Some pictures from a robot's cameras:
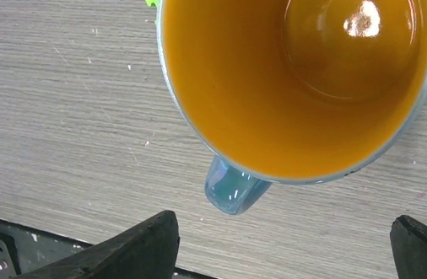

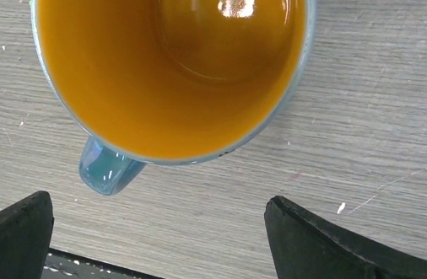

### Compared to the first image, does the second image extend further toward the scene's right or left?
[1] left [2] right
2

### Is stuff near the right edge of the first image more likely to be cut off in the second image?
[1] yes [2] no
2

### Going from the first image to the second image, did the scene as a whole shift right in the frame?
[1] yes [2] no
2

